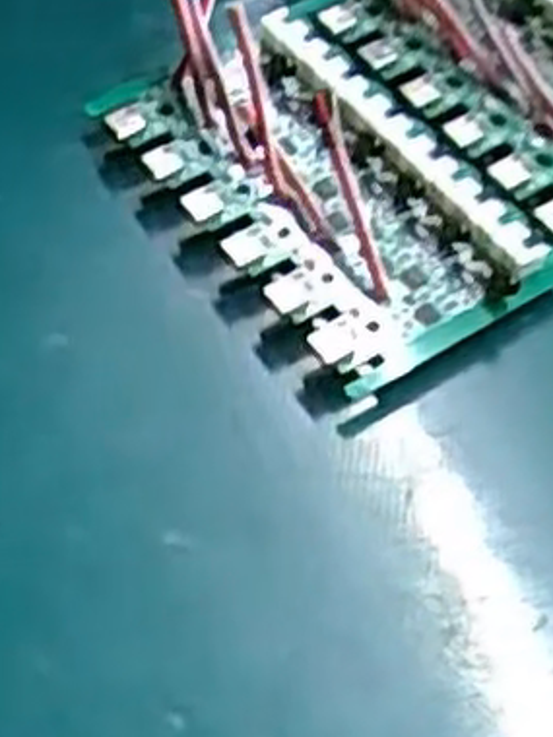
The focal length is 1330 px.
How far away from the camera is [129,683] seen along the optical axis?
248mm

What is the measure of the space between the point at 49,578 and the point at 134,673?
2.6 centimetres

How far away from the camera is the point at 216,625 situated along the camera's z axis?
257 mm

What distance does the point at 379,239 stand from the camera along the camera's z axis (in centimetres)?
30.4

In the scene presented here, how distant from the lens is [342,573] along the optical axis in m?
0.264

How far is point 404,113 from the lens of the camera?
32.4 centimetres

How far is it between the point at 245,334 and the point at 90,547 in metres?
0.067

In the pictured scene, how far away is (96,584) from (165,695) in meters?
0.027

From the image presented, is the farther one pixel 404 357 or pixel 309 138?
pixel 309 138

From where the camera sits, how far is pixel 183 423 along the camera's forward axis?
0.285m

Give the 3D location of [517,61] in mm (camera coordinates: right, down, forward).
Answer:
(57, -72, 337)

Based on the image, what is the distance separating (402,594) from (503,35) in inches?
5.89

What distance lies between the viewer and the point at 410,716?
24.6cm

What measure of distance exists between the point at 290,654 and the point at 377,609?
0.064 feet

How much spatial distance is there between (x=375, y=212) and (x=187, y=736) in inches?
5.00

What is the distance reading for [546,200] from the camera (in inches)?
12.33

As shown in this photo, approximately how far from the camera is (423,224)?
305 mm

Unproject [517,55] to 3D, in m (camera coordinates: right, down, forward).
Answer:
(0.057, -0.074, 0.338)

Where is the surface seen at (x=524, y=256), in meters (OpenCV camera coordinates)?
(0.053, -0.023, 0.299)
